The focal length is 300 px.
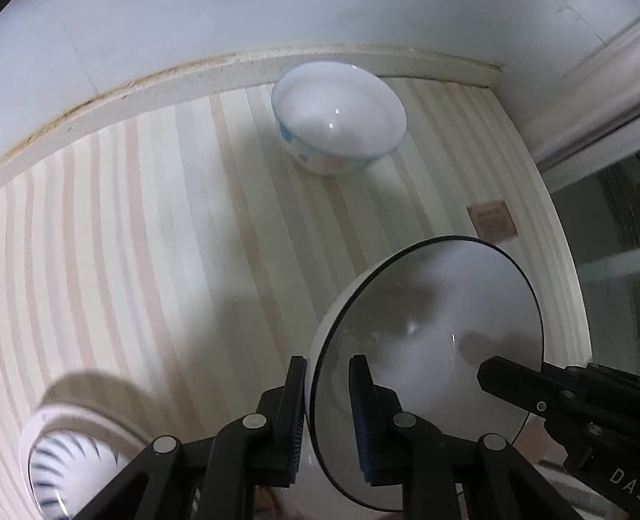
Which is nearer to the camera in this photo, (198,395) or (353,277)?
(198,395)

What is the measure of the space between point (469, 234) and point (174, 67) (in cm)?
36.9

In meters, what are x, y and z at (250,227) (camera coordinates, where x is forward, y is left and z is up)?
(0.253, 0.061, 0.029)

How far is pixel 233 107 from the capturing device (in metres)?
0.274

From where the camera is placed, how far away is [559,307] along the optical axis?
1.030 feet

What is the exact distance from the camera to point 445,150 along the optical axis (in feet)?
1.044

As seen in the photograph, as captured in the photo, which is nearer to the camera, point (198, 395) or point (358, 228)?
point (198, 395)

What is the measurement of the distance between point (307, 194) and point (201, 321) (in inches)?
5.86

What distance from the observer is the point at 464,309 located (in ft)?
0.421

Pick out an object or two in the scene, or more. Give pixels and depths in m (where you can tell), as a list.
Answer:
- blue-striped bowl [68,466]
- cream-and-tan striped tabletop [131,258]: 0.225 m

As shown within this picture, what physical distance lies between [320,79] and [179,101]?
15.7 cm

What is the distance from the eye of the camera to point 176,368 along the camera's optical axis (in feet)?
0.707

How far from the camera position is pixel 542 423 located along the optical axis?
10.16 inches

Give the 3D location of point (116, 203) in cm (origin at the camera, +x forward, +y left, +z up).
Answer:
(23.1, 19.6, 5.9)

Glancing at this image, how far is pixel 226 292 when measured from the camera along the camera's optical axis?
0.780ft

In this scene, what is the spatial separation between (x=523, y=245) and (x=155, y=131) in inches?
17.95

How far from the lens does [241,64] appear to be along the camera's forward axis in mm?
253

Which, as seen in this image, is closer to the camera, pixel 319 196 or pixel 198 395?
pixel 198 395
